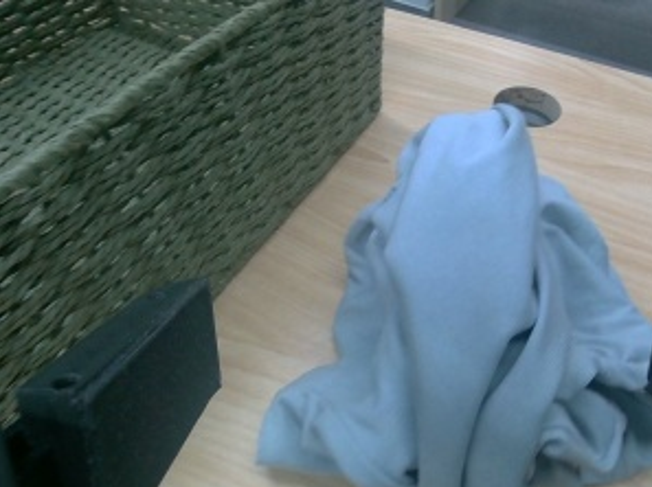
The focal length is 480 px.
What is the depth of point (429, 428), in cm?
13.9
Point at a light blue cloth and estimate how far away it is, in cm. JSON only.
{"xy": [479, 411], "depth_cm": 13.8}
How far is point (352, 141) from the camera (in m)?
0.319
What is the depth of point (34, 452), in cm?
5.6
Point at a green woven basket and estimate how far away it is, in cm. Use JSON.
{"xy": [141, 121], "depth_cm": 16.1}
